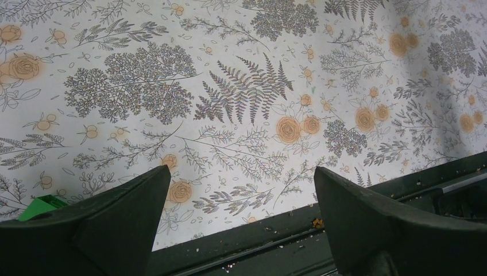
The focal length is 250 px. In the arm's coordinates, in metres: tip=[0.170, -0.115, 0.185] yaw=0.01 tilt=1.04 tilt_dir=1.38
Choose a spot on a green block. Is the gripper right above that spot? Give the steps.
Green block: at (46, 203)
Where the gripper would land: (198, 172)
Offset right in the picture ≈ -0.150 m
Offset up in the picture ≈ -0.030 m
Picture right, in the arm's axes = (cos(yaw), sin(yaw)) = (cos(0.01), sin(0.01)) = (1.000, 0.010)
Picture up, in the arm's axes = (-sin(yaw), cos(yaw)) = (-0.010, 1.000)
Move = offset right × picture right + offset up × picture up = -0.150 × (1.000, 0.010) + (-0.030) × (-0.010, 1.000) = (-0.150, -0.032) m
Goal = tip + move = (0.170, -0.115) + (-0.150, -0.032) = (0.020, -0.147) m
Length of the move = √((-0.150)² + (-0.032)²) = 0.153 m
Lined up (within 0.02 m)? 0.153 ≥ 0.02, so no
